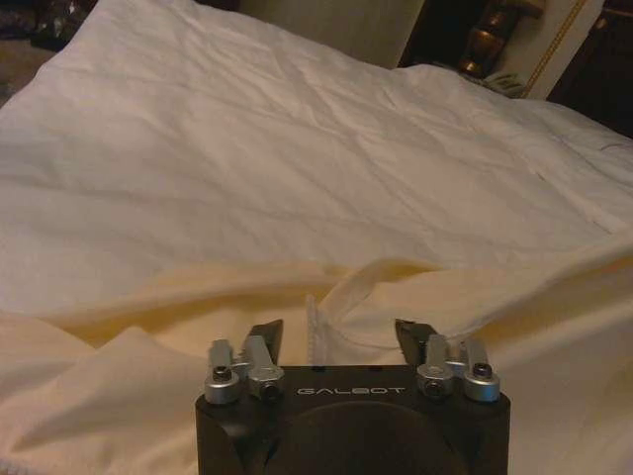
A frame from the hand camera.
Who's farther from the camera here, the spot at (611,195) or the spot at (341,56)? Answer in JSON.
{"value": "spot at (341,56)"}
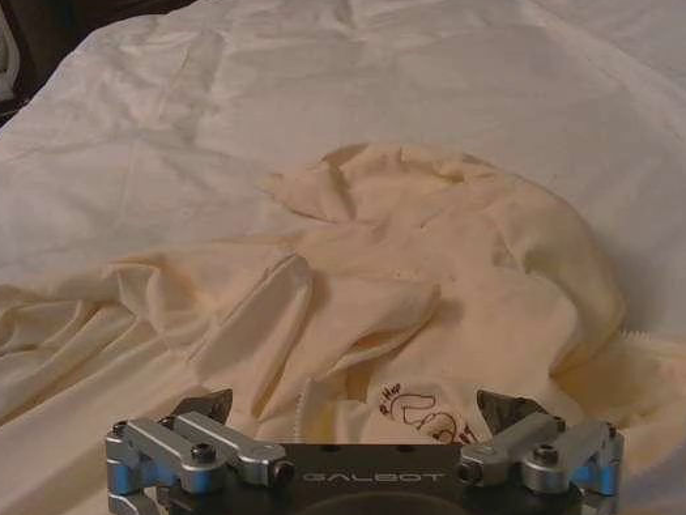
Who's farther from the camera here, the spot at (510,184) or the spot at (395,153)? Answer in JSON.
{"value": "spot at (395,153)"}
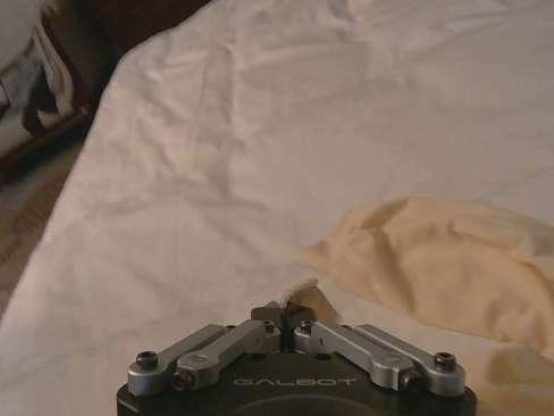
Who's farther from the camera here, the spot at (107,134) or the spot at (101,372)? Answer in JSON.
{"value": "spot at (107,134)"}
